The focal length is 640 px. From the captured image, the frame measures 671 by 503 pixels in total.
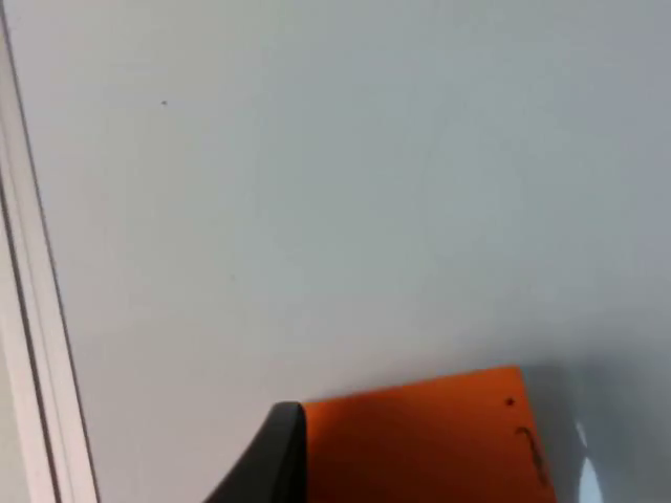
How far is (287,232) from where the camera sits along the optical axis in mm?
203

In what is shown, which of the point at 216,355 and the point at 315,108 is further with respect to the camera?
the point at 315,108

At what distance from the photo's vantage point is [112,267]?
197mm

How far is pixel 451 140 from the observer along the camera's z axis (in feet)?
0.702

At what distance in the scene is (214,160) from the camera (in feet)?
0.679

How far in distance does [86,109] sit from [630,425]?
19.6 cm

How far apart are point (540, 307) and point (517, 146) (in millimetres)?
55

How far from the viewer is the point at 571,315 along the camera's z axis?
7.94 inches

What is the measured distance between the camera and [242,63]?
21.6 cm

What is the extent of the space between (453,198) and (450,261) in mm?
21

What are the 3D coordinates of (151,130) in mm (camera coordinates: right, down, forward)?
(-60, -43, 208)

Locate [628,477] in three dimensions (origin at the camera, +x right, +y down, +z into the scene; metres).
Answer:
(0.085, 0.063, 0.191)

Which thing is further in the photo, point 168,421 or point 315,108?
point 315,108

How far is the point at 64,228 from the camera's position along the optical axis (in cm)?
19.9

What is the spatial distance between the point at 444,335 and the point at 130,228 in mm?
102

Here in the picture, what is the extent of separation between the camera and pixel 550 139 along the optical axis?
0.711ft

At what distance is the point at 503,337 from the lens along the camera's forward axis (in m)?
0.199

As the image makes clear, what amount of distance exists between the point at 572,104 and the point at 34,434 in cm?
19.9

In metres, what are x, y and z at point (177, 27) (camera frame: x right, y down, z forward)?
(-0.054, -0.079, 0.217)

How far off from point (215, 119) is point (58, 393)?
9.7cm
